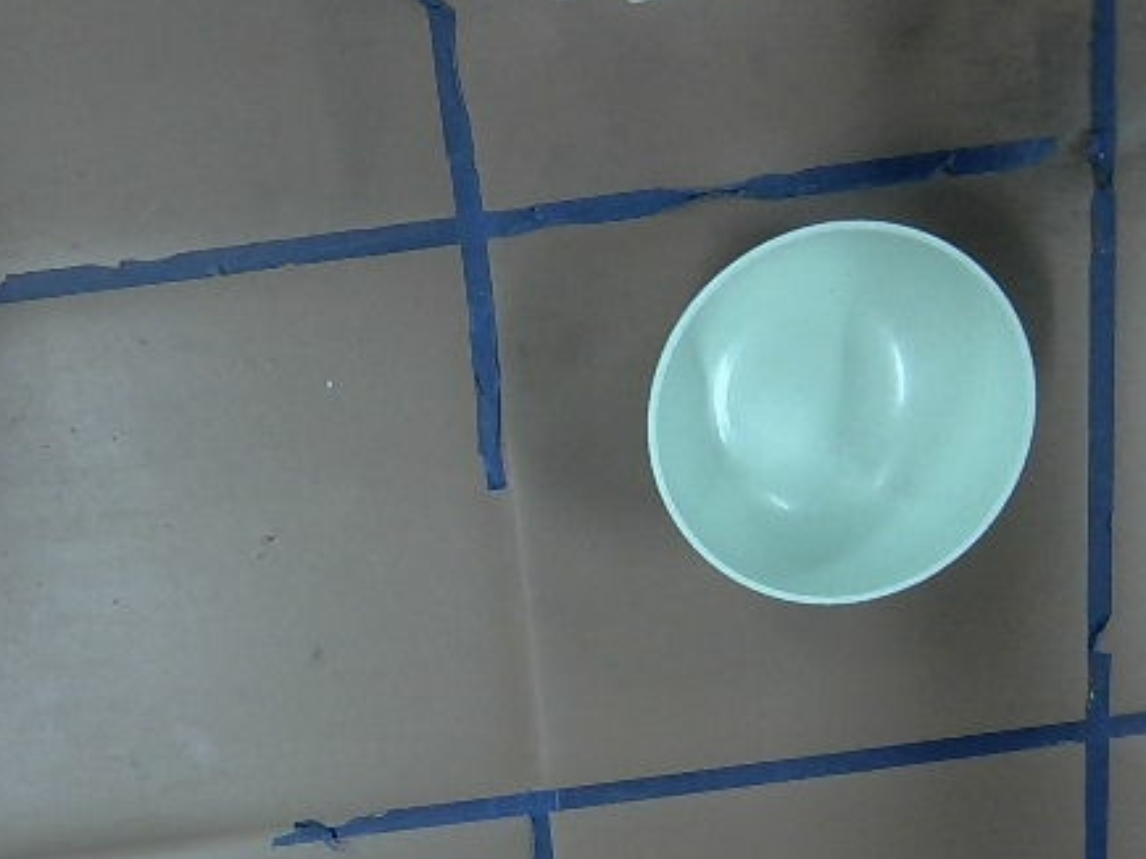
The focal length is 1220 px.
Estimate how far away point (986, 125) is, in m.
0.451
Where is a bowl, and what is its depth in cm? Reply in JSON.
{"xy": [846, 386], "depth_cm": 46.9}
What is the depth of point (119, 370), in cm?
46.1
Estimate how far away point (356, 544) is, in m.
0.481
